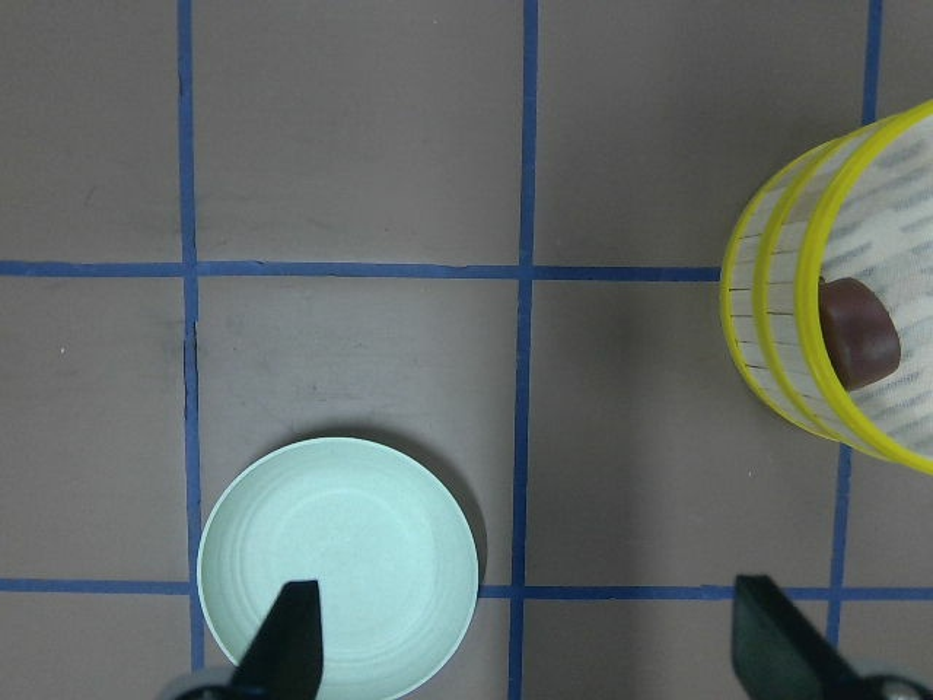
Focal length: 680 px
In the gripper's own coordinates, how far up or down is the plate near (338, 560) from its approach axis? 13.5 cm down
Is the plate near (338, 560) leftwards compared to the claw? Yes
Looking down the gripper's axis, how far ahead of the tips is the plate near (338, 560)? 32.9 cm
